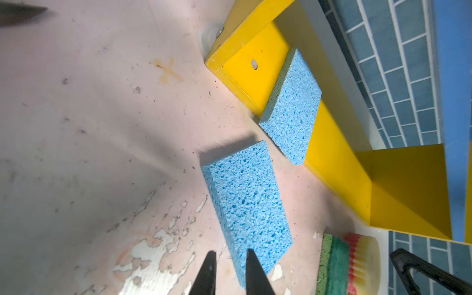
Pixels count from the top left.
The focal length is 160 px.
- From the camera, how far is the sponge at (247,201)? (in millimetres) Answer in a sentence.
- The sponge at (247,201) has a depth from the camera of 142 millimeters.
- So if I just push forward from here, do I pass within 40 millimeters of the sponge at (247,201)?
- yes
